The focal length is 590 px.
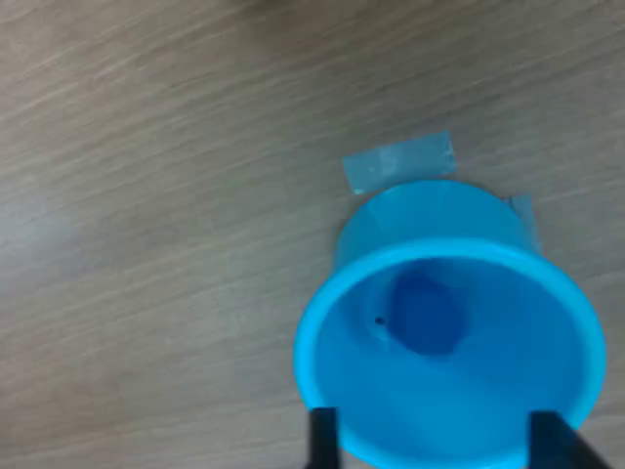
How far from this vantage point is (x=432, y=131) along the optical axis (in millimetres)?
237

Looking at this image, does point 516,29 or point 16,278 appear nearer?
point 516,29

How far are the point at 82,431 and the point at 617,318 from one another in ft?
0.923

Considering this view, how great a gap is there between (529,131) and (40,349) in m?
0.258

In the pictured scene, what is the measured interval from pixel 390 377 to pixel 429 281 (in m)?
0.045

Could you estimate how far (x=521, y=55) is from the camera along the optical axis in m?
0.221

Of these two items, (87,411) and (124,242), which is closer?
(124,242)

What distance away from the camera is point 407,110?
23.4 centimetres

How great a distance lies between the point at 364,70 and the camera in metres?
0.229

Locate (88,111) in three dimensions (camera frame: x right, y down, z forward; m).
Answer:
(-0.092, -0.052, 0.250)

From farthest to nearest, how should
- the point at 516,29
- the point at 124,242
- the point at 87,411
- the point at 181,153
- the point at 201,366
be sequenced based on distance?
1. the point at 87,411
2. the point at 201,366
3. the point at 124,242
4. the point at 181,153
5. the point at 516,29

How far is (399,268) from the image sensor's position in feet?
0.855

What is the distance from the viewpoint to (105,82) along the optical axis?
0.243m

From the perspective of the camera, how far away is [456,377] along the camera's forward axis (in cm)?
25.4

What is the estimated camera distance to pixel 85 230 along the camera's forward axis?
0.276 metres

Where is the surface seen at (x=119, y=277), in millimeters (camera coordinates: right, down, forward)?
(-92, 20, 286)

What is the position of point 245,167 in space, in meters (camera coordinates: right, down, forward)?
(-0.028, -0.029, 0.253)

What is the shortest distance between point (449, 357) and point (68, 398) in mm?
204

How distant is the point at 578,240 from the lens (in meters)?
0.252

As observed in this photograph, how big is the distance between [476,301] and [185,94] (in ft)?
0.495

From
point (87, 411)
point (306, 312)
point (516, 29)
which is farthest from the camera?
point (87, 411)

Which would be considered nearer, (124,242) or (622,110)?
(622,110)

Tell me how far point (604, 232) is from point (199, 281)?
17.8cm
